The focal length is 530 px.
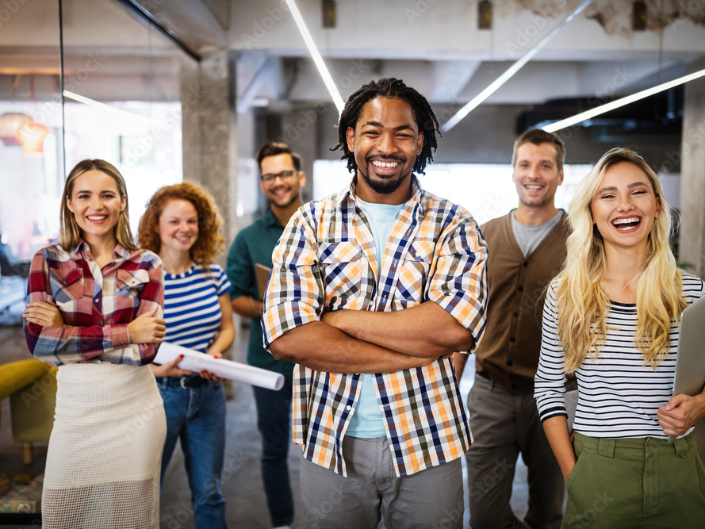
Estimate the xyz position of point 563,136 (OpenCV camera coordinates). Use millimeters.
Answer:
(3974, -2403, 9842)

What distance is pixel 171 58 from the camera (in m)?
4.69

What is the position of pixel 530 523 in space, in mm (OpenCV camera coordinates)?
(824, 1199, 2429)

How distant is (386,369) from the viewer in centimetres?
151

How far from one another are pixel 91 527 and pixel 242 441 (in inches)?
93.4

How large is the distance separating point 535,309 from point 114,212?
1.70 metres

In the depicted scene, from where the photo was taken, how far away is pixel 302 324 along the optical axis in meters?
1.50

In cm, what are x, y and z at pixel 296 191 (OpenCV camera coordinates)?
(-30, -39, 286)

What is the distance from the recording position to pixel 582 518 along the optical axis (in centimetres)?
156

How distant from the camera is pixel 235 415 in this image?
4761mm

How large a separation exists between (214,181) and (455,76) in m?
3.68

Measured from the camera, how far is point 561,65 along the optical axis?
27.3ft

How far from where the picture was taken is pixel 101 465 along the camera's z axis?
1.80 m

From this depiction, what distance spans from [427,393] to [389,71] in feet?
23.1

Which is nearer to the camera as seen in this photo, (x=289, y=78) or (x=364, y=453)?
(x=364, y=453)

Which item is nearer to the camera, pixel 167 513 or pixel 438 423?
pixel 438 423

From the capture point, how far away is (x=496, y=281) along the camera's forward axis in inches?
91.2

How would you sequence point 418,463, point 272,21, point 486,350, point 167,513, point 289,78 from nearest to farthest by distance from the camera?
point 418,463
point 486,350
point 167,513
point 272,21
point 289,78

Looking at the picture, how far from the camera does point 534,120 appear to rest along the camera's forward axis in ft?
27.1

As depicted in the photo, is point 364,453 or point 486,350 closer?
point 364,453

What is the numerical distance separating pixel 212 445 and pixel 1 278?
1327 millimetres

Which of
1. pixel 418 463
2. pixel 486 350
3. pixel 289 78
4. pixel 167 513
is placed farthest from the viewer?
pixel 289 78

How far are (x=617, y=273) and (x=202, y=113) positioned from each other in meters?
4.45
